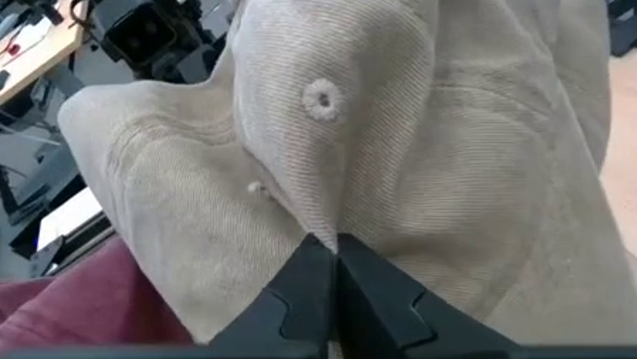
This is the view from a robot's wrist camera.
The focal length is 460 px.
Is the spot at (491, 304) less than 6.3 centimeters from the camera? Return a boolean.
false

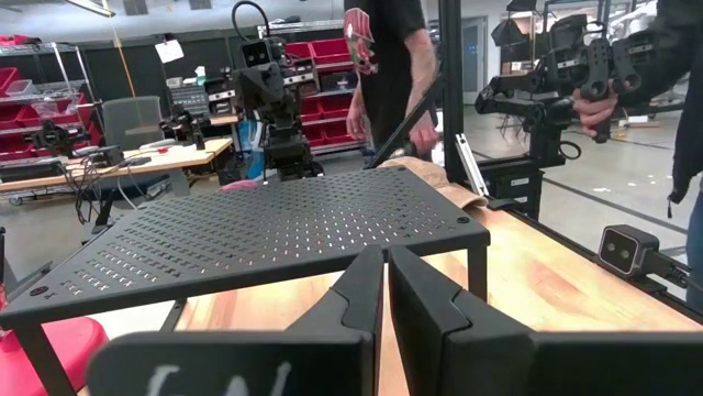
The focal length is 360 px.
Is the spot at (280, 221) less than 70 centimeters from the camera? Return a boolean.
true

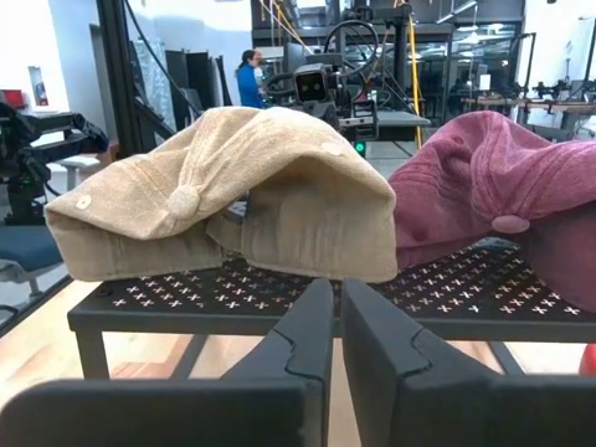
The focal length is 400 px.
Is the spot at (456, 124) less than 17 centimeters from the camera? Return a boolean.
false

